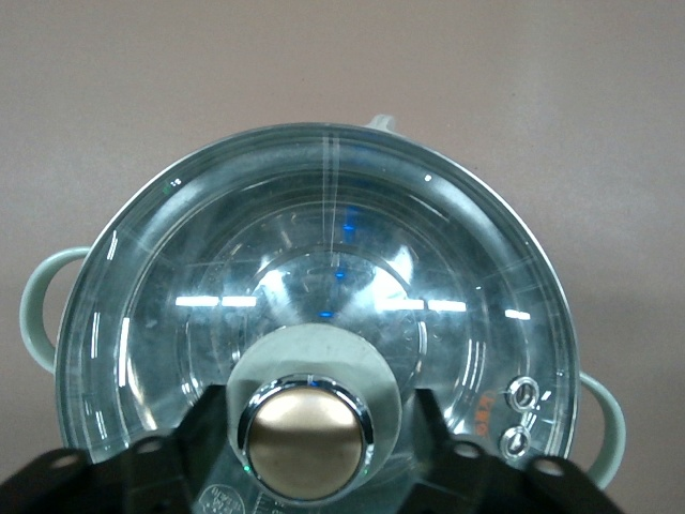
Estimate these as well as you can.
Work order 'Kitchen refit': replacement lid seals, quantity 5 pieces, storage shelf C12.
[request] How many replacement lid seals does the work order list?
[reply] 5 pieces
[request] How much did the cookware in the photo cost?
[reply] The photo gives no way to tell what it cost.
[request] How far does the surface at (523, 27) lie from the point of view of this shot? (in centimeters)
[reply] 32.1
[request] Find the depth of the surface at (8, 144). (in centimeters)
[reply] 32.7
[request] What's the camera depth reading for the surface at (298, 48)? (in centimeters)
[reply] 32.3
[request] Estimate the distance between the camera and the tan knob at (306, 437). (in centimeters)
[reply] 13.0
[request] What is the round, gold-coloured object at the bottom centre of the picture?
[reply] It is the knob on top of a clear lid.
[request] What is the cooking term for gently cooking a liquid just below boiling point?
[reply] Simmering
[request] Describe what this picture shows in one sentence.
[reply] A pot with pale green handles and a clear lid with a gold-coloured knob sits on a plain brownish surface, with black gripper fingers reaching in from the bottom edge.
